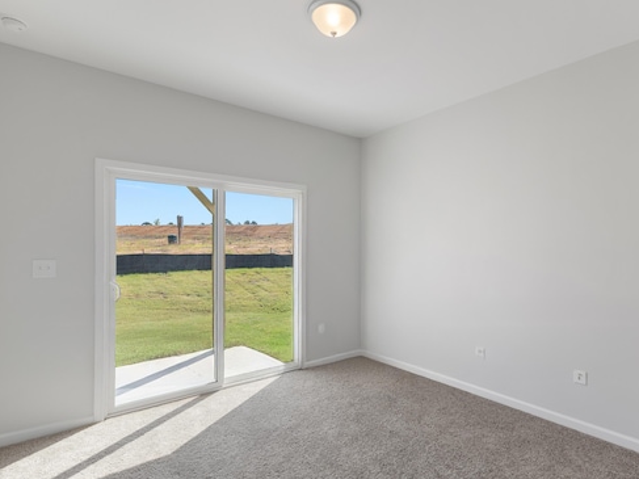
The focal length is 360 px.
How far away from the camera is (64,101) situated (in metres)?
2.97

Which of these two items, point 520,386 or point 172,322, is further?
point 172,322

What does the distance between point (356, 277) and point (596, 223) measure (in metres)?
2.70

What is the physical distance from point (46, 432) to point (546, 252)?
159 inches

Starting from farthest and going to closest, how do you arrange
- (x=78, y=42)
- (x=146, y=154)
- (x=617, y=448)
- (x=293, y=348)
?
(x=293, y=348), (x=146, y=154), (x=78, y=42), (x=617, y=448)

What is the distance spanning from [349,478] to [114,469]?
4.78ft

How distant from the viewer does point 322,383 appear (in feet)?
12.0

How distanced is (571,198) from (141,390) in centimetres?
392

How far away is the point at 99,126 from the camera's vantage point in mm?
3092

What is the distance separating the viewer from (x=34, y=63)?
2.88m

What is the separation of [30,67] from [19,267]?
144 cm

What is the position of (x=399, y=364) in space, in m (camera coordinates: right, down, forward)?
(0.94, 1.45, 4.09)

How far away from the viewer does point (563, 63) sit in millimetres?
2647

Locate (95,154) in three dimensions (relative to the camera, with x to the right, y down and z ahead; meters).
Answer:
(-1.74, -0.66, 3.07)

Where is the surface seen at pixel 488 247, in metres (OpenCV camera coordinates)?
(1.57, 0.08, 3.21)

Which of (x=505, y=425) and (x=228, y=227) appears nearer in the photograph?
(x=505, y=425)

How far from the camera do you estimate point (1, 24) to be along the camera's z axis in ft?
8.39

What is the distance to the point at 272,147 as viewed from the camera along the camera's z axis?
398cm

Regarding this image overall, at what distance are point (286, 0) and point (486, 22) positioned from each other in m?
1.23

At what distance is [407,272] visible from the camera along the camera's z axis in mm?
4027

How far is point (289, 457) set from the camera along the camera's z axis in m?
2.38

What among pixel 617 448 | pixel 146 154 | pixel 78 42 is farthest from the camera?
pixel 146 154

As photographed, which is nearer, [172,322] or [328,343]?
[172,322]
